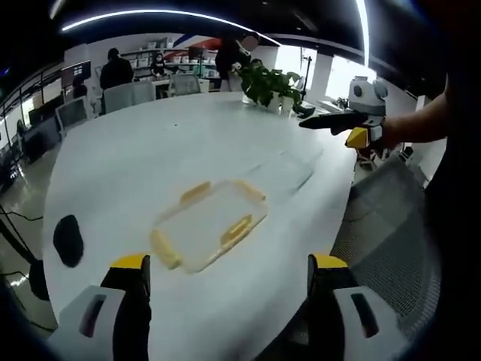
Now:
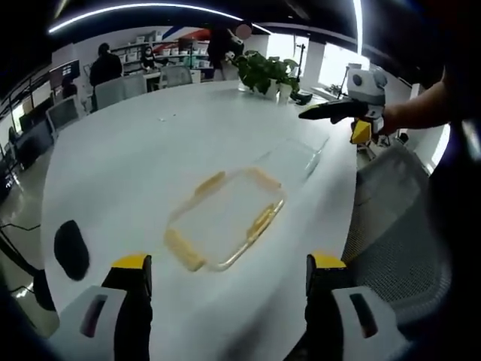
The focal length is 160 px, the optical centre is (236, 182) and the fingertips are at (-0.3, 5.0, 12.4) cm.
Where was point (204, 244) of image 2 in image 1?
[183, 247]
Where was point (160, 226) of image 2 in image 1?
[147, 227]
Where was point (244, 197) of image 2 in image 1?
[227, 207]
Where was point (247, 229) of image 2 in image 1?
[221, 236]
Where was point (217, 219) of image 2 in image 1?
[198, 225]
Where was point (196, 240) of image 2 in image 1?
[176, 242]
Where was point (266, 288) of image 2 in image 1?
[235, 292]
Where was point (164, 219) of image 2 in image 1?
[151, 220]
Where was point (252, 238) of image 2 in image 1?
[228, 245]
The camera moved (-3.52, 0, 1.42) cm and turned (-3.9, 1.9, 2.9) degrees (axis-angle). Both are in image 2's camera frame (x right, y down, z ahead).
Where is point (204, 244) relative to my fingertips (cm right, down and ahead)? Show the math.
Match in image 1: (183, 247)
Lens distortion: too large to triangulate
Depth by eye: about 19.1 cm
Right of the camera: about -4.1 cm
Down from the camera: about 8.0 cm
From the fingertips = (right, down, depth) - fingertips = (-4.1, 8.0, 19.1) - (-0.3, 5.0, 12.4) = (-3.8, 3.0, 6.7) cm
Between the fingers? no
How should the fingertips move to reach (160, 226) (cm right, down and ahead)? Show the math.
Match in image 1: (147, 227)
Lens distortion: too large to triangulate
Depth by eye: about 19.9 cm
Right of the camera: about -10.6 cm
Down from the camera: about 6.2 cm
From the fingertips = (right, down, depth) - fingertips = (-10.6, 6.2, 19.9) - (-0.3, 5.0, 12.4) = (-10.3, 1.2, 7.5) cm
Between the fingers? no
